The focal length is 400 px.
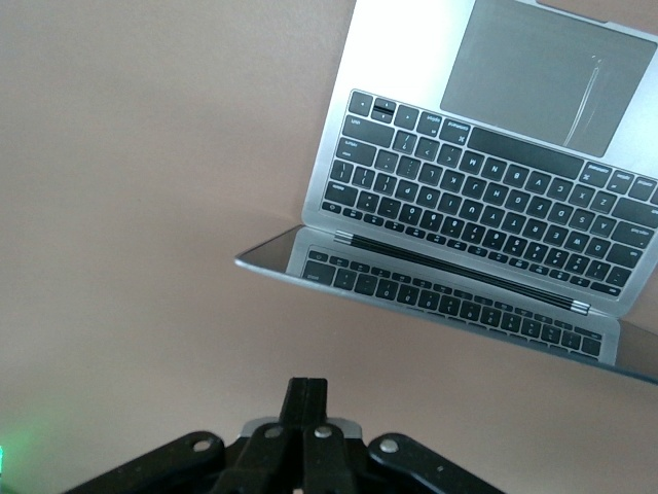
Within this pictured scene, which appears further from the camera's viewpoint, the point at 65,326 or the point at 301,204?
the point at 65,326

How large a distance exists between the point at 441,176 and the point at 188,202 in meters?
0.223

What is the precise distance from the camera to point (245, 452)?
0.108 m

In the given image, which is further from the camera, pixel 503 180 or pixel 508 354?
pixel 508 354

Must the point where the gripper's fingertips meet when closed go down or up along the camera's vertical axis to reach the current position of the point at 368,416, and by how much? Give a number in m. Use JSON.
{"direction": "down", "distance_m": 0.110}

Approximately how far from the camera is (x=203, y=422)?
1.435 feet

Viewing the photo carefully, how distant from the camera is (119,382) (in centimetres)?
43.1

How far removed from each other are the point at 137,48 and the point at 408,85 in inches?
8.76

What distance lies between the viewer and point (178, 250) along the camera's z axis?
376mm

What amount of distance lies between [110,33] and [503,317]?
395mm

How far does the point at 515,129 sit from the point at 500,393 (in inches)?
9.90

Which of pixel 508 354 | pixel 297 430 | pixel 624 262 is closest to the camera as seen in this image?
pixel 297 430

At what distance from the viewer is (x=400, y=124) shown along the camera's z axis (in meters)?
0.318

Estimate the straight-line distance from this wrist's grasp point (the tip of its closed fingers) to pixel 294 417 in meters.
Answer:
0.036

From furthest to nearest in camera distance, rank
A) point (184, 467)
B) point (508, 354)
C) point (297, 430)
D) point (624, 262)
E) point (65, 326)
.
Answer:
1. point (65, 326)
2. point (508, 354)
3. point (624, 262)
4. point (297, 430)
5. point (184, 467)

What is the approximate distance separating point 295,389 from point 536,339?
24.0 cm

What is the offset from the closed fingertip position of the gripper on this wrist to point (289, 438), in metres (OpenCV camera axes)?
(-0.002, -0.008, -0.049)

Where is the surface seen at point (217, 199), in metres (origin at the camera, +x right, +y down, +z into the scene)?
(-0.103, -0.047, 0.357)

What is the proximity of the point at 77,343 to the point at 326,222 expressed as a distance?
0.301 metres

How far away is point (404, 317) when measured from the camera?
376 mm

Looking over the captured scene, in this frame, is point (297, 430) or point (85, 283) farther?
point (85, 283)

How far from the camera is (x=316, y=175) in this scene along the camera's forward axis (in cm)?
33.8

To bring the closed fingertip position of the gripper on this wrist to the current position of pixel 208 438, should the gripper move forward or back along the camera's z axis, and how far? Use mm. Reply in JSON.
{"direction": "back", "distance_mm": 53}

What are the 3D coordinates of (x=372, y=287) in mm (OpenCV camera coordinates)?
(32, 29, 317)

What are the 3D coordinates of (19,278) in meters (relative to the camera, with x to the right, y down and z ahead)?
(-0.319, 0.027, 0.402)

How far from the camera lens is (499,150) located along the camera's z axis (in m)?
0.317

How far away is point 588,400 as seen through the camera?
387mm
